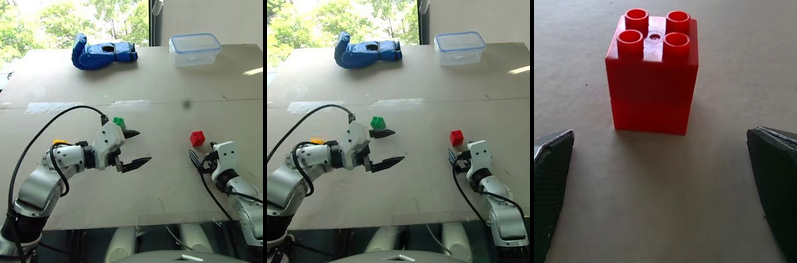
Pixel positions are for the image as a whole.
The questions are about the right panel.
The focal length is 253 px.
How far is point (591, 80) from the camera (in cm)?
13.1
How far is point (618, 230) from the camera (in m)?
0.08
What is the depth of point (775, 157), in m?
0.08
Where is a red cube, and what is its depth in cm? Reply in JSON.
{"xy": [653, 72], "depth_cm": 8.8}
